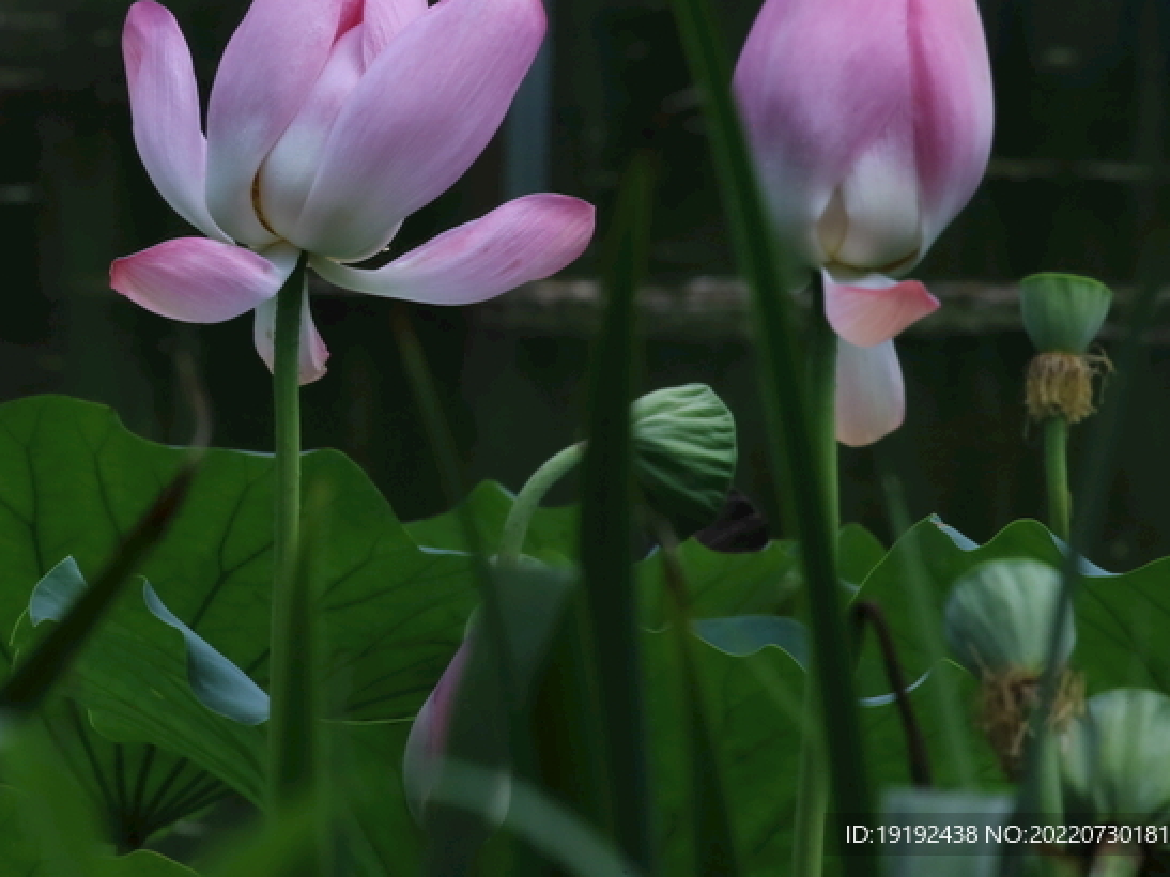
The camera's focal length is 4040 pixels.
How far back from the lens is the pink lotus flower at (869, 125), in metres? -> 1.3
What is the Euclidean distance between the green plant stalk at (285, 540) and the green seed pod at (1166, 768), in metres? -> 0.3
